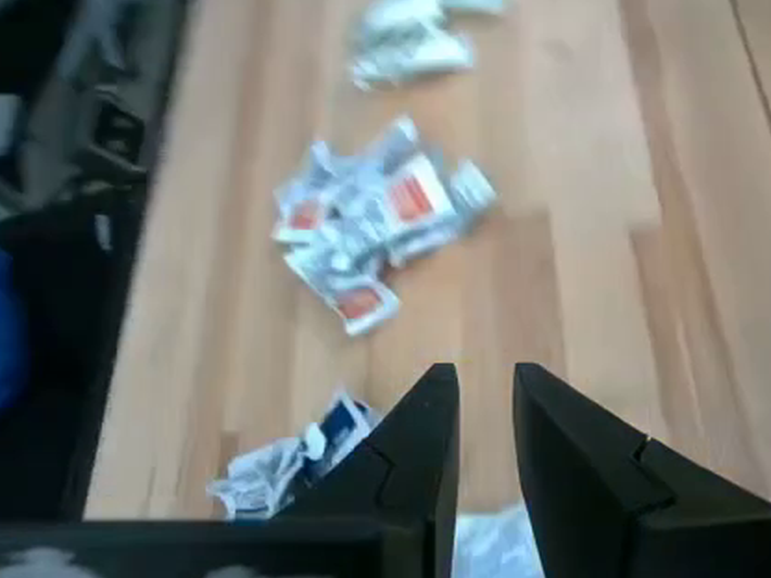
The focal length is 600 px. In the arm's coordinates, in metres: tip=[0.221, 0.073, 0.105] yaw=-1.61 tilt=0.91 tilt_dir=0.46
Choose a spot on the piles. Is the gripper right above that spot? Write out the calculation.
Piles: at (379, 212)
Going straight down, the gripper lands at: (655, 465)
Gap right in the image ≈ -0.107 m
Gap up in the image ≈ 0.120 m
Image right, in the arm's axes = (cos(yaw), sin(yaw)) = (cos(-1.61), sin(-1.61)) = (-0.039, -0.999)
Image up, in the arm's axes = (-sin(yaw), cos(yaw)) = (0.999, -0.039)
Move = gap right · image right + gap up · image up = -0.107 · (-0.039, -0.999) + 0.120 · (0.999, -0.039) = (0.124, 0.102) m
Target = tip + move = (0.221, 0.073) + (0.124, 0.102) = (0.345, 0.175) m
Length of the move = √(0.124² + 0.102²) = 0.161 m
Lined up (within 0.02 m)? 0.161 ≥ 0.02, so no
